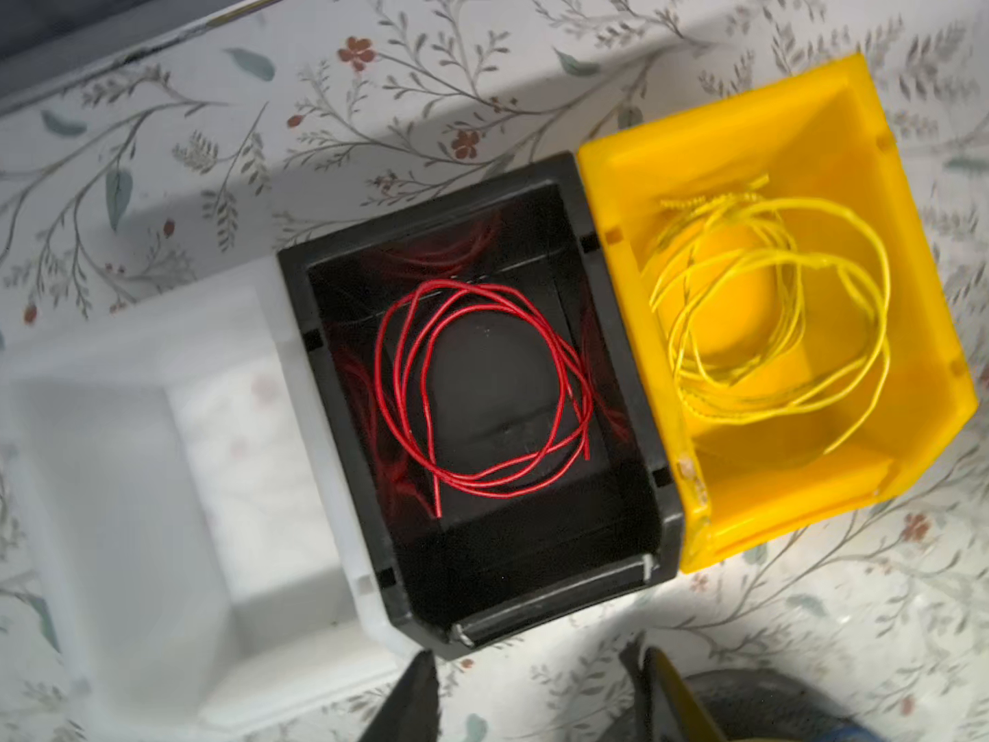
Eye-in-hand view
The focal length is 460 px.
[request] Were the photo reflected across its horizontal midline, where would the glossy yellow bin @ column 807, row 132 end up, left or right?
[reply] right
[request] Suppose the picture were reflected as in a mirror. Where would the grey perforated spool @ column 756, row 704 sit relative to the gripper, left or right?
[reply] left
